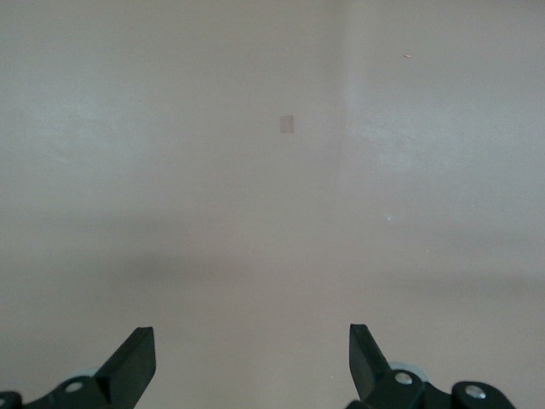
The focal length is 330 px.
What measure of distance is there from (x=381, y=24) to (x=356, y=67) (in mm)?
81

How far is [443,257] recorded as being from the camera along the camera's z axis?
1.952 ft

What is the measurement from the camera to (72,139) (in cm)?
56.5

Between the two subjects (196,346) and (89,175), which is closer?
(89,175)

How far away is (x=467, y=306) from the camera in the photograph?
60.6 centimetres

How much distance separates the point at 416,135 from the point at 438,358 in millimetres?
418

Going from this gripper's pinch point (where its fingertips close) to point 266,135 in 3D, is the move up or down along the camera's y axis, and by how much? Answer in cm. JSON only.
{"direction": "up", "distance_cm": 18.8}

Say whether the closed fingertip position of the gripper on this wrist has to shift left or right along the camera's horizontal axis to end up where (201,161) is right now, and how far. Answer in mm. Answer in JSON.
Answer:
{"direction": "left", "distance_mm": 117}

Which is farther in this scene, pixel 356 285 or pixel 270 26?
pixel 356 285

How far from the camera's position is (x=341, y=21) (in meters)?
0.55

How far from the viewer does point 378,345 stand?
2.015ft

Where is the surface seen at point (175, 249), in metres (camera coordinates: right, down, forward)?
(-0.178, 0.073, 0.590)

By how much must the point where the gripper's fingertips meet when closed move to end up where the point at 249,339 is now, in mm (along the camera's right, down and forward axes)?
(-37, 182, 447)

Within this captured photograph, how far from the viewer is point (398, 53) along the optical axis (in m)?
0.55

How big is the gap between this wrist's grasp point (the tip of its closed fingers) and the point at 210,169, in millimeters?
441

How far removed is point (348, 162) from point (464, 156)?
0.669 ft

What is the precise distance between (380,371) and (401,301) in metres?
0.54

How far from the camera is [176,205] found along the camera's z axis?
0.58 meters

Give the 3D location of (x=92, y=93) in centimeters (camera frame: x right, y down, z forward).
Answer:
(-31.0, -19.5, 55.6)

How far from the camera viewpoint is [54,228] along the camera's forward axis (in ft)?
1.91

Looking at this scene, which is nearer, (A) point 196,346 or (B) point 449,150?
(B) point 449,150

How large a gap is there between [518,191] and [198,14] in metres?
0.63

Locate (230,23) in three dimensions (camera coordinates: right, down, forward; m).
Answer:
(-0.074, -0.307, 0.544)

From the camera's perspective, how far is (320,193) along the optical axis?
58.0cm

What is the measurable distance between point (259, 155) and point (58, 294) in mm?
444
